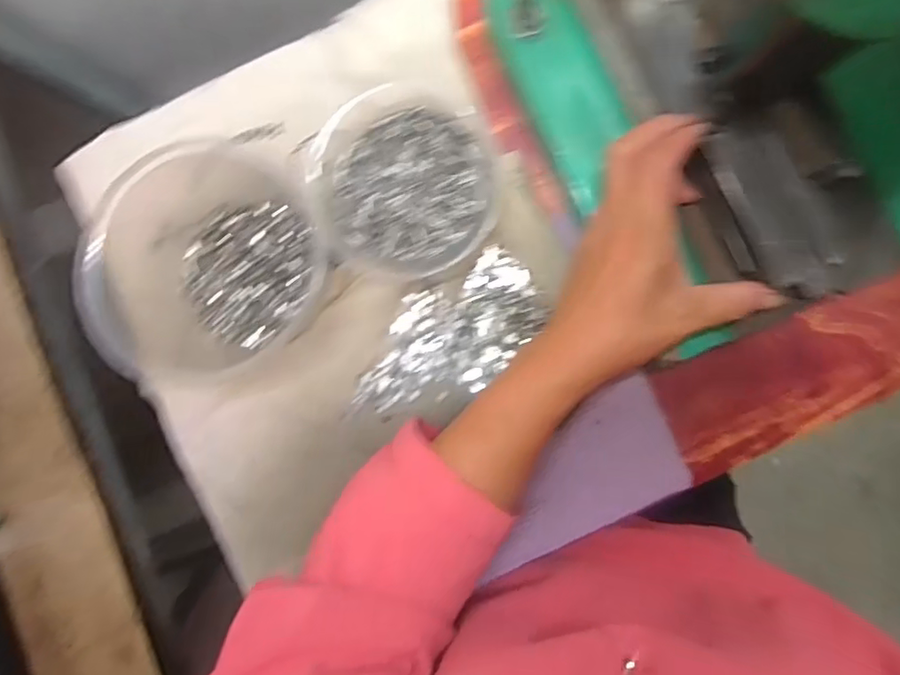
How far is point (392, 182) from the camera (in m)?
0.369
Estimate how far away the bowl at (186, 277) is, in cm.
37.1
